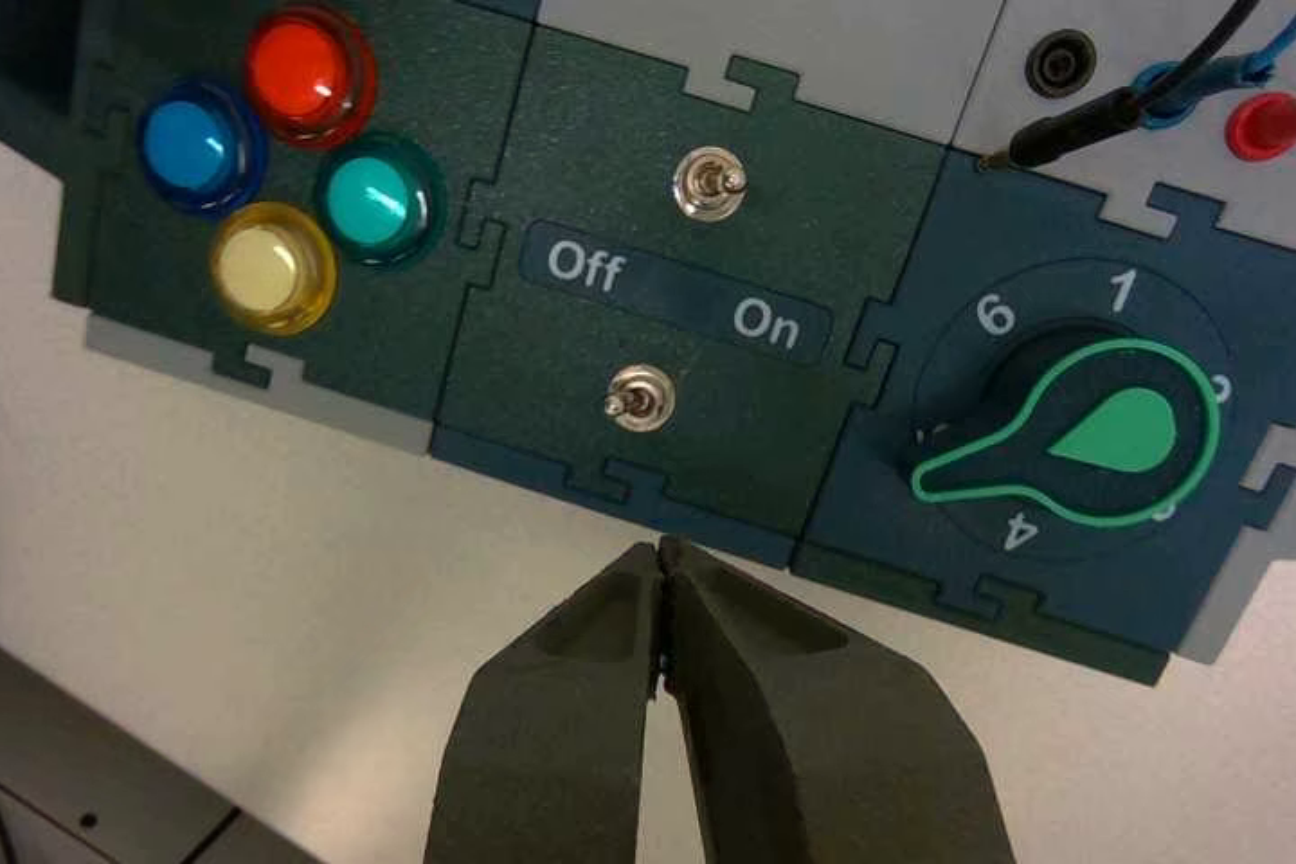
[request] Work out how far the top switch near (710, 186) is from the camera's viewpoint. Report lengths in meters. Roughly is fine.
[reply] 0.18 meters
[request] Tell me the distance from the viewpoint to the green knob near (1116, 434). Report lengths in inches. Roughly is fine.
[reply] 6 inches
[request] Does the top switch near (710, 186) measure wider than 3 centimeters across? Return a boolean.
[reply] false
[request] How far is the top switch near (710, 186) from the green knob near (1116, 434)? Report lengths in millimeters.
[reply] 105 millimeters
